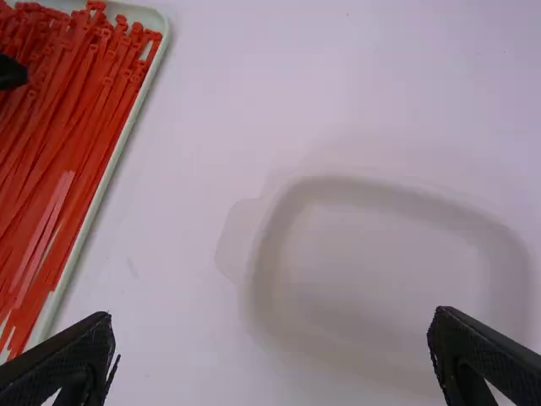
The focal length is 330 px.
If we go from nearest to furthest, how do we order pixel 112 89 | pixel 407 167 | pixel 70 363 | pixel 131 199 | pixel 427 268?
pixel 70 363
pixel 427 268
pixel 407 167
pixel 131 199
pixel 112 89

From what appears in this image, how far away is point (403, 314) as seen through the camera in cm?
25.0

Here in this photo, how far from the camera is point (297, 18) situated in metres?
0.330

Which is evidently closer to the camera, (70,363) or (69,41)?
(70,363)

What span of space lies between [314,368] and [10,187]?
1.040 feet

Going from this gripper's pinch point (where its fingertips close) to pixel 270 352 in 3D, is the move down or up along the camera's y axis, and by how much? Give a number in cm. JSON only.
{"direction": "down", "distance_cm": 7.8}

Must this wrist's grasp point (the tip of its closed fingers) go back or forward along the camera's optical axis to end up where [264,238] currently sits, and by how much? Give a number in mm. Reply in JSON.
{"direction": "forward", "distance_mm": 180}

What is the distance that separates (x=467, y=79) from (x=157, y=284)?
12.79 inches

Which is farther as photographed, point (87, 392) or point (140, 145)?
point (140, 145)

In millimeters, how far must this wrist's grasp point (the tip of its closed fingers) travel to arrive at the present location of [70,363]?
51

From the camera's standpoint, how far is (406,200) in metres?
0.271

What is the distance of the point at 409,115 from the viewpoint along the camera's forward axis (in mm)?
290

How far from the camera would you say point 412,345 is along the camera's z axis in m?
0.244

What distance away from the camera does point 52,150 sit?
314mm

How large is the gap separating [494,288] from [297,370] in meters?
0.158

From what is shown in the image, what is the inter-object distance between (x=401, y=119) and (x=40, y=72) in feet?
1.183

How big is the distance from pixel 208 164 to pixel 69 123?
0.146 m

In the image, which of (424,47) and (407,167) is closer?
(407,167)

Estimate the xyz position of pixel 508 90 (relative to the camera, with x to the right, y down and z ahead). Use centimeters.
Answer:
(20.6, -10.1, 28.5)

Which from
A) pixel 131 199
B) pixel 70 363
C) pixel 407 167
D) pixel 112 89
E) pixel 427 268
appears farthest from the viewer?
pixel 112 89

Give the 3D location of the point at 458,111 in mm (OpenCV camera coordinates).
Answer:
(163, -83, 286)

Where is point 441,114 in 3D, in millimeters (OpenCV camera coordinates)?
(148, -80, 287)

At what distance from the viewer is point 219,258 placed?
27.9 centimetres

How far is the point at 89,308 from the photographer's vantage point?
11.08 inches

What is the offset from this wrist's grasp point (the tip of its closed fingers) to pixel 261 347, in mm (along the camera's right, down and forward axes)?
(-8, 74, 163)

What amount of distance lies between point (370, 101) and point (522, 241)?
16.2cm

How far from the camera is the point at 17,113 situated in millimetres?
328
